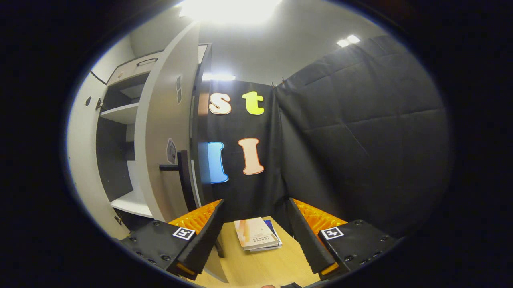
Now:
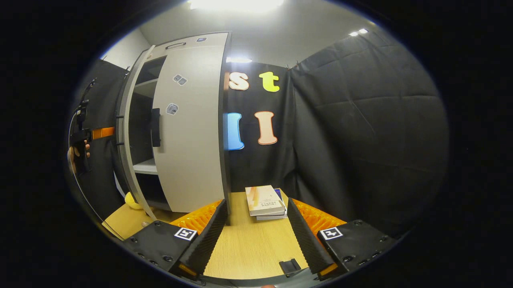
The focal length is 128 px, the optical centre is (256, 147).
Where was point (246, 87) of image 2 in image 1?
[228, 110]
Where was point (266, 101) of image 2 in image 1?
[250, 125]
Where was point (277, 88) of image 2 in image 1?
[262, 110]
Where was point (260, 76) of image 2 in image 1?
[243, 96]
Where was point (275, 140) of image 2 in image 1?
[261, 169]
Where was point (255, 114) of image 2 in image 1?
[239, 142]
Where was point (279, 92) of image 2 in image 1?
[264, 114]
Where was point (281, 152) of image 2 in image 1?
[268, 181]
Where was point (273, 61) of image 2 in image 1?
[257, 78]
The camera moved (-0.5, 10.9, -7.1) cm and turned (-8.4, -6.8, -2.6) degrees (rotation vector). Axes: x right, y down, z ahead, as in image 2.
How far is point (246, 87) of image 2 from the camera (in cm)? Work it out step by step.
In image 1: (228, 110)
Lens distortion: too large to triangulate
Depth by eye: about 96.0 cm
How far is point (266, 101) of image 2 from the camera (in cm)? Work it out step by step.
In image 1: (250, 125)
Lens distortion: too large to triangulate
Depth by eye: about 102.7 cm
